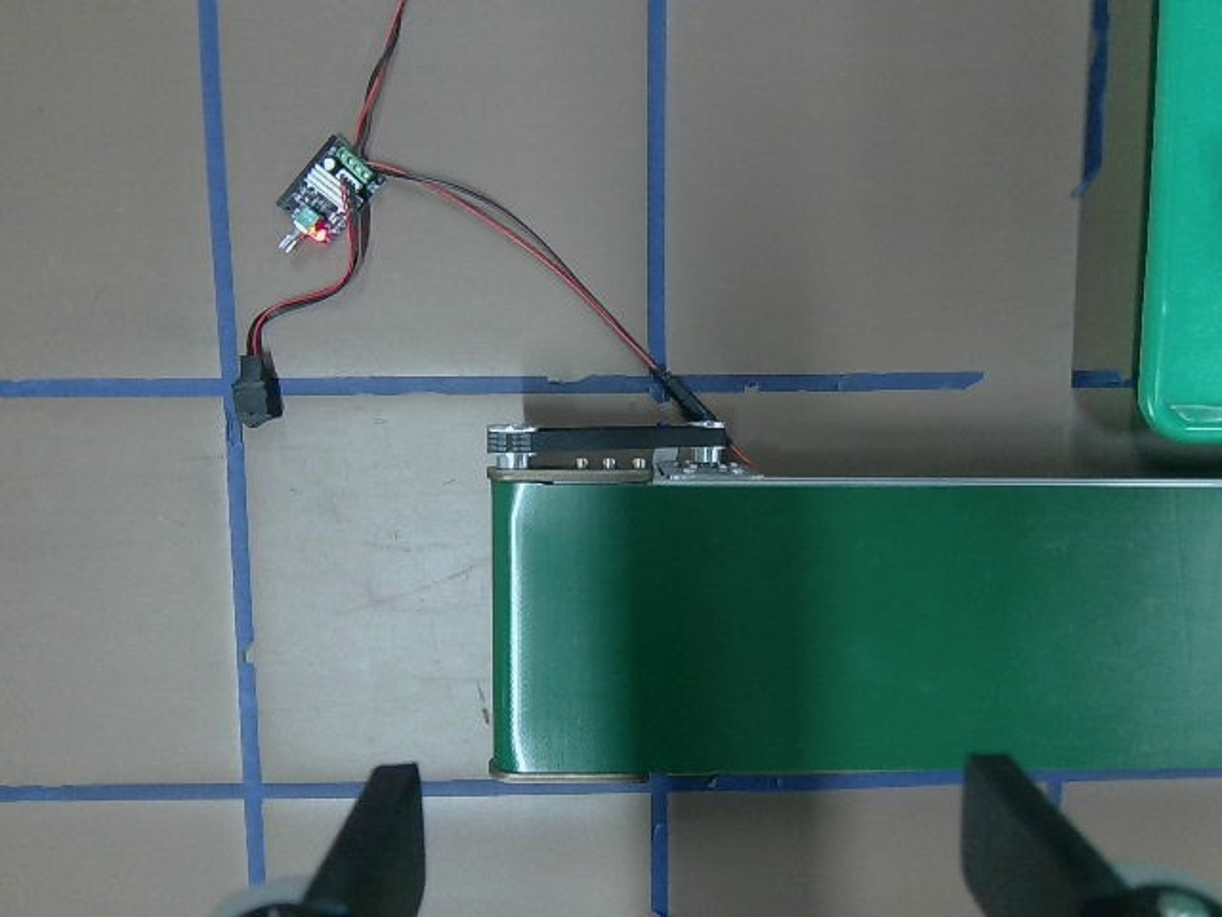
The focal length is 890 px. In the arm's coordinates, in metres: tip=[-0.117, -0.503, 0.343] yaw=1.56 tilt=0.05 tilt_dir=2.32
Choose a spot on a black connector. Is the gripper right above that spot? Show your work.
Black connector: pixel (256, 390)
Going straight down, the gripper lands at: (626, 536)
Error right in the image ≈ -0.197 m
Error up in the image ≈ 0.076 m
Image right, in the arm's axes = (cos(yaw), sin(yaw)) = (cos(1.56), sin(1.56)) = (0.011, 1.000)
Image up, in the arm's axes = (-sin(yaw), cos(yaw)) = (-1.000, 0.011)
Move = error right * image right + error up * image up = -0.197 * (0.011, 1.000) + 0.076 * (-1.000, 0.011) = (-0.078, -0.196) m
Goal = tip + move = (-0.117, -0.503) + (-0.078, -0.196) = (-0.195, -0.699) m
Distance to move = sqrt((-0.078)^2 + (-0.196)^2) = 0.211 m
Lined up (within 0.02 m)? 0.211 >= 0.02, so no
